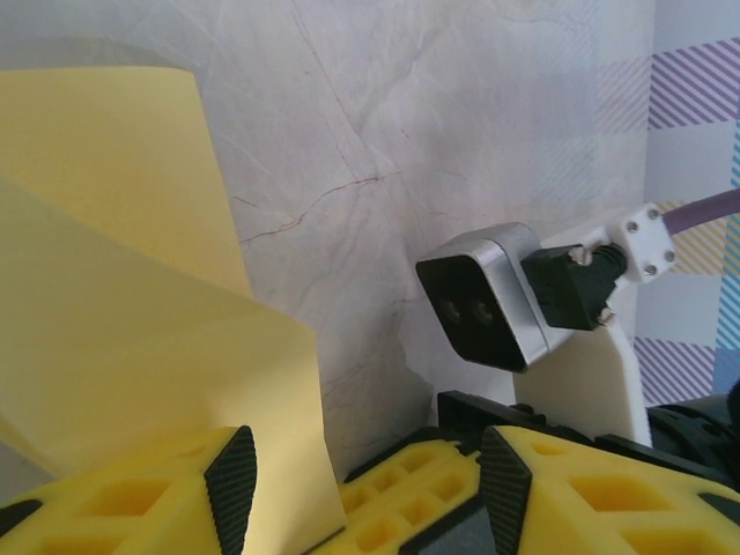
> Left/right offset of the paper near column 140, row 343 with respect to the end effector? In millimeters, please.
48 mm left
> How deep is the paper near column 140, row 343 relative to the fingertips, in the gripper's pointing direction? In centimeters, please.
1.2 cm
